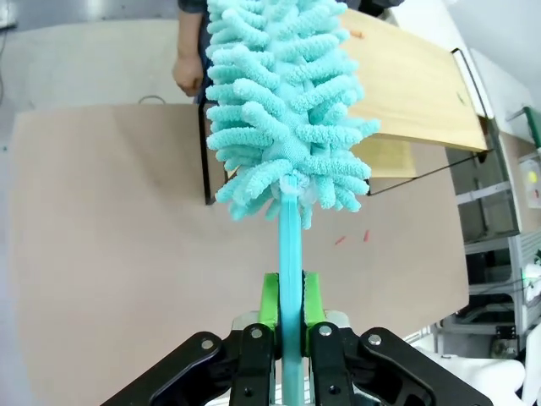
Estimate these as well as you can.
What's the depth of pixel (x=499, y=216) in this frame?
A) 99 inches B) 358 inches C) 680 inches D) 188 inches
A

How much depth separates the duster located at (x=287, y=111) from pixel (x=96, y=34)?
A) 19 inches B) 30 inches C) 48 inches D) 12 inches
C

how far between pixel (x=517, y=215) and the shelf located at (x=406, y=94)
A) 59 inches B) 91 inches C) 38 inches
A

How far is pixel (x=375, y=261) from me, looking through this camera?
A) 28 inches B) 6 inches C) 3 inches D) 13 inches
A

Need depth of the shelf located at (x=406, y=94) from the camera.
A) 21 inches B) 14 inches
B

